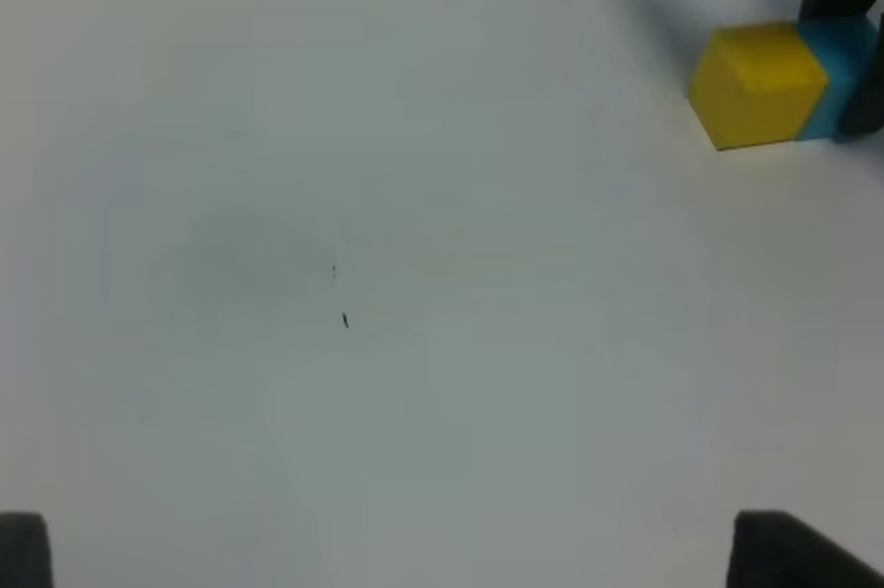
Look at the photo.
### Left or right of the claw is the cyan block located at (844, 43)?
right

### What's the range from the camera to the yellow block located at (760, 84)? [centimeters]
44.4 centimetres

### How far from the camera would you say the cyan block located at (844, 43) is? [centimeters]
45.7 centimetres

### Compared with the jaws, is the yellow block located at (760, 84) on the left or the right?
right

